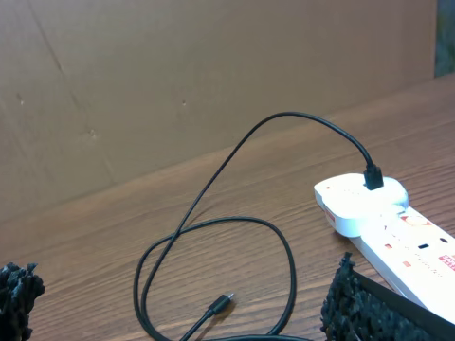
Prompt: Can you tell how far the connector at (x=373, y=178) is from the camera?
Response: Close to 11.3 inches.

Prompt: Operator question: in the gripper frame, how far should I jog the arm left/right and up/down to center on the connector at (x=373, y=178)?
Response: The gripper should go 7.0 inches to the right and 2.2 inches down.

